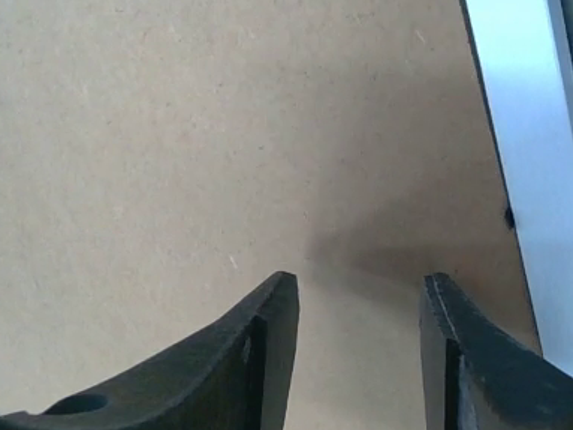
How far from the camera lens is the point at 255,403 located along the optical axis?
0.354 ft

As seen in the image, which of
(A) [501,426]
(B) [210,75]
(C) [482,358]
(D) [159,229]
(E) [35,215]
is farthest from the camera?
(E) [35,215]

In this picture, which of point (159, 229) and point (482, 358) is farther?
point (159, 229)

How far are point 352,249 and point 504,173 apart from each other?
45 mm

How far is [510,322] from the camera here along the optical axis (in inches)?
5.81

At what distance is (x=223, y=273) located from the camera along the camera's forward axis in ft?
0.62

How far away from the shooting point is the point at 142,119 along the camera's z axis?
182mm

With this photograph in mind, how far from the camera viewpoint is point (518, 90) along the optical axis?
12.7cm

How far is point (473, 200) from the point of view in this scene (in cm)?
14.2

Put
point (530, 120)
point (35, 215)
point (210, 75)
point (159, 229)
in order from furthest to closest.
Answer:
1. point (35, 215)
2. point (159, 229)
3. point (210, 75)
4. point (530, 120)

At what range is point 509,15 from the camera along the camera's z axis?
4.84 inches

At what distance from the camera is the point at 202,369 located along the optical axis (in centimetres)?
9.0

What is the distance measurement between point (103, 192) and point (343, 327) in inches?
3.20

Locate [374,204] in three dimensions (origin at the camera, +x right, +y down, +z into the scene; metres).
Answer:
(0.022, -0.003, 0.155)

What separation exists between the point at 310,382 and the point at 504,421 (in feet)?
0.43

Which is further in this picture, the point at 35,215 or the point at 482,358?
the point at 35,215

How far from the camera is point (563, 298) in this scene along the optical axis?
137 millimetres

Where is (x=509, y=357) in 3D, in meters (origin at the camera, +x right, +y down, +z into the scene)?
(0.032, 0.020, 0.089)

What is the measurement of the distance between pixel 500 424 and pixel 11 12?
0.18m

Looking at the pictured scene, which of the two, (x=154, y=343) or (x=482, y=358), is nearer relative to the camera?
(x=482, y=358)

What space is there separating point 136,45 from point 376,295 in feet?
0.29

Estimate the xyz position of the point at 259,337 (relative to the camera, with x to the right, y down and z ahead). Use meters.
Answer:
(-0.004, 0.021, 0.111)

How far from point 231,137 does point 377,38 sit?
1.91 inches
